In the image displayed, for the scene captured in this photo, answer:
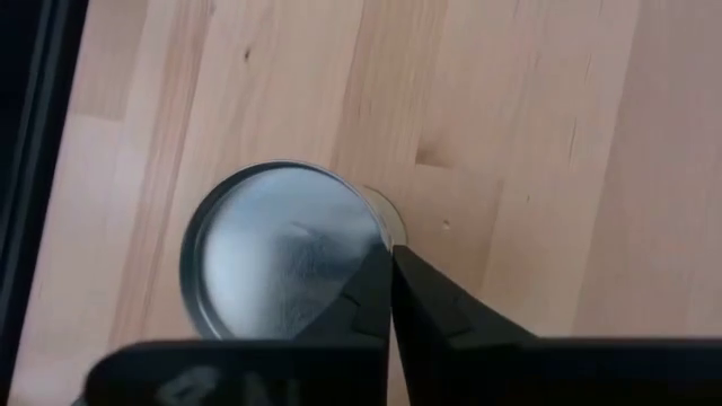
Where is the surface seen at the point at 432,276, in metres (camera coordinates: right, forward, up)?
(0.016, 0.082, -0.017)

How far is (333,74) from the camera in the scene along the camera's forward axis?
20.4 cm

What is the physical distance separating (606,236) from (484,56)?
0.359 ft

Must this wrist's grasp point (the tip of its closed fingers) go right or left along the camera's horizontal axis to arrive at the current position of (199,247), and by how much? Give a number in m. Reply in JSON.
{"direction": "left", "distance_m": 0.064}

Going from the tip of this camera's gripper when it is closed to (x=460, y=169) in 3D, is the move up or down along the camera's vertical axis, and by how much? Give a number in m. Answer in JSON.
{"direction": "up", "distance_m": 0.035}

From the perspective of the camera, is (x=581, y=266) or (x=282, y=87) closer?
(x=581, y=266)

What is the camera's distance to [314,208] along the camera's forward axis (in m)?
0.115

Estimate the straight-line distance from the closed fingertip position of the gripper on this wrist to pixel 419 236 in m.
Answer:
0.088

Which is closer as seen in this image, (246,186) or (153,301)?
(246,186)

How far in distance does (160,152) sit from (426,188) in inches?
6.37

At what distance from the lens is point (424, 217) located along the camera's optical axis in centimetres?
19.4

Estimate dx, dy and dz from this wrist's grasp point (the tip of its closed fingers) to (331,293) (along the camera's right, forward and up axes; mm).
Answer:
(-19, 2, -10)

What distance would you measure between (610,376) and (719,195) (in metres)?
0.201

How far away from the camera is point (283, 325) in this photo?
11.3 centimetres

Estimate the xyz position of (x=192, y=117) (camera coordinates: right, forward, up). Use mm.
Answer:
(-101, 219, 50)

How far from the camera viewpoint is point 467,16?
0.192 m

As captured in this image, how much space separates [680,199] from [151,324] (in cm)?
29.6

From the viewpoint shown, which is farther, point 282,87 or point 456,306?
point 282,87

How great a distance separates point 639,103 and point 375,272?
0.575 ft

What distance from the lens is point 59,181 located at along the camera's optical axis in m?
0.235

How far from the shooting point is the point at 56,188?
0.773ft

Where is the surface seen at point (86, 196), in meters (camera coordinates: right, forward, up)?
(-0.175, 0.231, 0.002)

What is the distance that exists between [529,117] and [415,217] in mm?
77

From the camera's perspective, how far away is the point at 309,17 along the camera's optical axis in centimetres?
20.6

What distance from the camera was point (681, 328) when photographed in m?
0.173

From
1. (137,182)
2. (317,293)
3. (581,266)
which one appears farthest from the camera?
(137,182)

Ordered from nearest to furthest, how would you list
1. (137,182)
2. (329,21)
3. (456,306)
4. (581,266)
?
(456,306) < (581,266) < (329,21) < (137,182)
